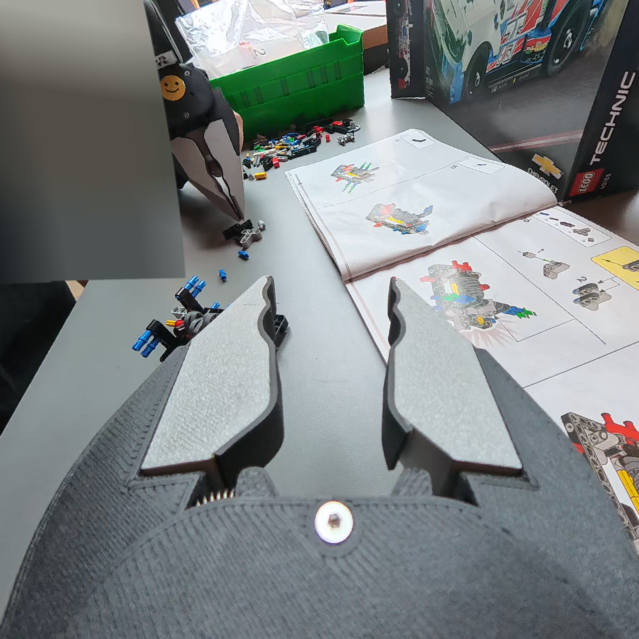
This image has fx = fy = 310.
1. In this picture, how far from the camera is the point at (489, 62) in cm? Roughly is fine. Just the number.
31
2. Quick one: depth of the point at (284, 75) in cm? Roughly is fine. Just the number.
50
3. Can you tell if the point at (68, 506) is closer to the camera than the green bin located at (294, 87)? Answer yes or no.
yes
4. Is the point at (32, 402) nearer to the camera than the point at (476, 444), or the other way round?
point at (476, 444)
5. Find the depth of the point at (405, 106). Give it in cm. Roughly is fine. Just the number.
50
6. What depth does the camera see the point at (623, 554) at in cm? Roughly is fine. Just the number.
5
